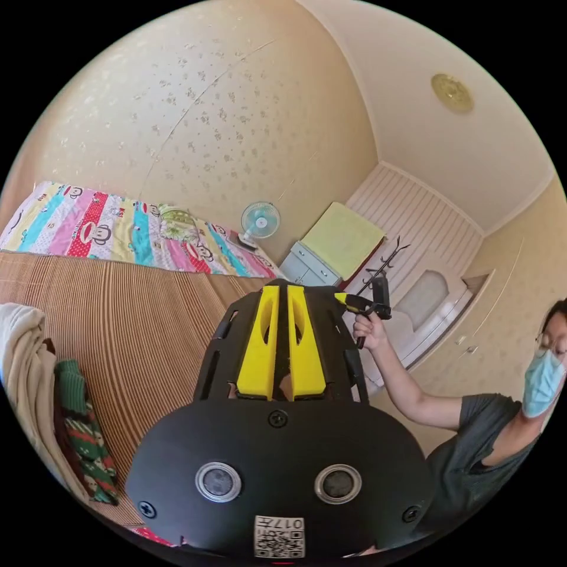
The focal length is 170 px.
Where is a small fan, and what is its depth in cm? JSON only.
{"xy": [260, 219], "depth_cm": 139.2}
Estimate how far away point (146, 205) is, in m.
0.853
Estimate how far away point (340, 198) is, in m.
2.298
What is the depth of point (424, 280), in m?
1.856
